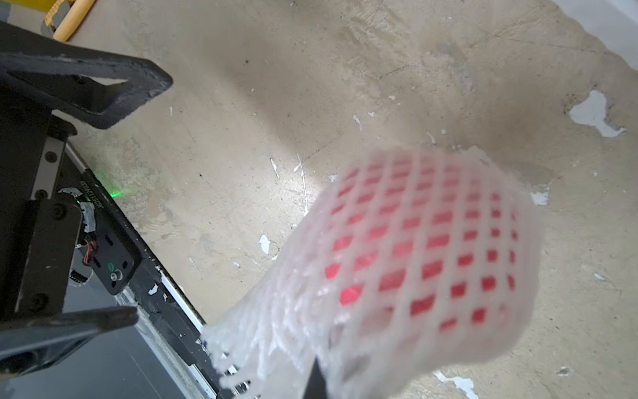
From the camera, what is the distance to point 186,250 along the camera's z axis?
1.129 ft

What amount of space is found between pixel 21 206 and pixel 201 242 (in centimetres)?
18.7

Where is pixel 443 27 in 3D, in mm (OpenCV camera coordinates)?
(89, -114, 198)

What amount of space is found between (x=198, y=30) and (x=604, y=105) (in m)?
0.330

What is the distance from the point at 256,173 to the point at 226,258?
3.72 inches

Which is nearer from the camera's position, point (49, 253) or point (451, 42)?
point (49, 253)

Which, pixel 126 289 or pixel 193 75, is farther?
pixel 126 289

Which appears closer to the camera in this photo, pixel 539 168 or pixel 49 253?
pixel 49 253

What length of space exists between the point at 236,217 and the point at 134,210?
0.486 feet

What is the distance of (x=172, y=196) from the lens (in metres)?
0.338

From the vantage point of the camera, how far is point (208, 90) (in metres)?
0.292

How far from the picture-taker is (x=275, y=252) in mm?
294

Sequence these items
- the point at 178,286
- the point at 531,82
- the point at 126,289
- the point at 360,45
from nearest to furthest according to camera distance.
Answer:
the point at 531,82, the point at 360,45, the point at 178,286, the point at 126,289

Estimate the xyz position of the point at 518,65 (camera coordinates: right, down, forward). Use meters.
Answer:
(0.134, -0.083, 0.184)

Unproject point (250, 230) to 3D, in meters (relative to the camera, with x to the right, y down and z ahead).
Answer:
(-0.067, 0.027, 0.302)

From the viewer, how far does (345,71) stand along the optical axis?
0.232m

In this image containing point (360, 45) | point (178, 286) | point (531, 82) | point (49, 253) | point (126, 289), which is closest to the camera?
point (49, 253)

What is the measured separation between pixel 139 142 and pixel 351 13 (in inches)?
10.47

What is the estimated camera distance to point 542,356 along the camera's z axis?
21.3 cm

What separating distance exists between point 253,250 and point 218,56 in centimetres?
17.8

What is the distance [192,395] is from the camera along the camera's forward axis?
37.6cm

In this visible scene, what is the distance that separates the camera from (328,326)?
0.076 meters

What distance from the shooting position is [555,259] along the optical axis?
0.647 ft
